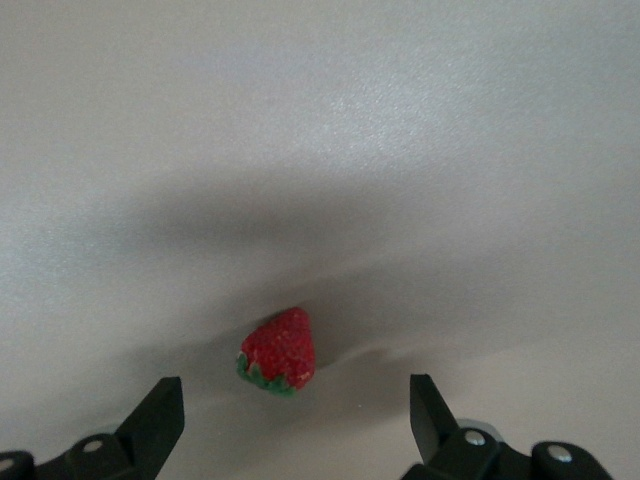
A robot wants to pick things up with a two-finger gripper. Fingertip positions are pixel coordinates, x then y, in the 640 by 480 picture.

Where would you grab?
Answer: [[219, 328], [340, 354]]

